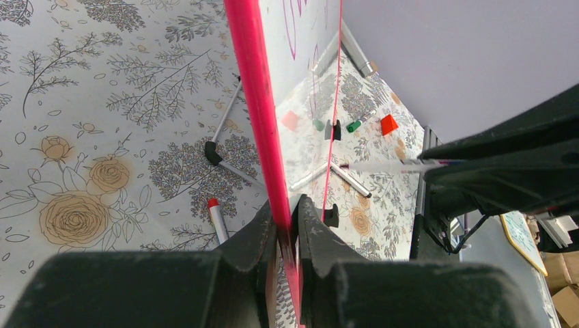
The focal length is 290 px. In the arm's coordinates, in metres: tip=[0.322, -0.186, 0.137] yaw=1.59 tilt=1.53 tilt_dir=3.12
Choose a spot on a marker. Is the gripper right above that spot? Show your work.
Marker: at (214, 206)
Spot straight below the gripper: (189, 268)
Gap right in the image ≈ 0.008 m
Gap up in the image ≈ 0.055 m
Image right, in the arm's axes = (cos(yaw), sin(yaw)) = (cos(1.59), sin(1.59)) = (-0.019, 1.000)
Image up, in the arm's axes = (-sin(yaw), cos(yaw)) = (-1.000, -0.019)
Move = gap right * image right + gap up * image up = 0.008 * (-0.019, 1.000) + 0.055 * (-1.000, -0.019) = (-0.055, 0.007) m
New position = tip + move = (0.322, -0.186) + (-0.055, 0.007) = (0.267, -0.179) m
Distance to move = sqrt((-0.055)^2 + 0.007^2) = 0.055 m
Lined up (within 0.02 m)? 0.055 >= 0.02, so no
